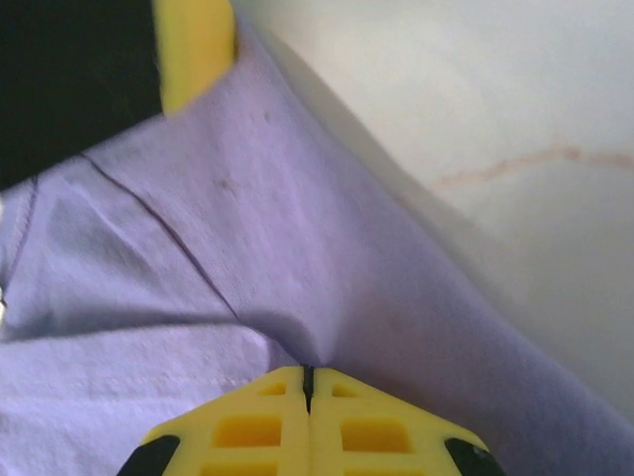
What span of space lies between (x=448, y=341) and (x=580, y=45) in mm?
61

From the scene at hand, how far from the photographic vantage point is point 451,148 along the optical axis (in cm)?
8.8

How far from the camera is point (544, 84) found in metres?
0.079

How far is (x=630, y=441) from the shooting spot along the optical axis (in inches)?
2.88

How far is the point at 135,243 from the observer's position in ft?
0.431

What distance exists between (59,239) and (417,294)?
12.9 cm

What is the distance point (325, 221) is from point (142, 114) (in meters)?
0.046

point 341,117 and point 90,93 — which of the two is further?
point 341,117

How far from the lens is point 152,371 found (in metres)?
0.120

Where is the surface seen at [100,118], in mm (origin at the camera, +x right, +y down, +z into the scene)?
(-39, -21, 74)

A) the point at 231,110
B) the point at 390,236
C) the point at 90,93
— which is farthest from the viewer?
the point at 231,110

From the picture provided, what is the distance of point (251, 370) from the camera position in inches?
4.23

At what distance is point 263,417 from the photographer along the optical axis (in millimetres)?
71

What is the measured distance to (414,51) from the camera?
91mm

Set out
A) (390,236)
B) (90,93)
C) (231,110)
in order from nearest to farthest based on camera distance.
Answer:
(90,93)
(390,236)
(231,110)

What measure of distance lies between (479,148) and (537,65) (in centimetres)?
1.8

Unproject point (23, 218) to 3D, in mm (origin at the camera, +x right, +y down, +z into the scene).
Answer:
(-122, -8, 169)

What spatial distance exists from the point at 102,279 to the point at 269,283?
64 millimetres

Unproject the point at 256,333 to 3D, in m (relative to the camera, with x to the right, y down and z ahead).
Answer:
(-0.016, 0.025, 0.108)

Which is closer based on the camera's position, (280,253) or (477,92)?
(477,92)

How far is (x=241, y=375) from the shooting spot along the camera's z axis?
0.108 metres

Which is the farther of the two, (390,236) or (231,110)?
(231,110)

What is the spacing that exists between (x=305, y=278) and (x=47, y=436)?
117 millimetres
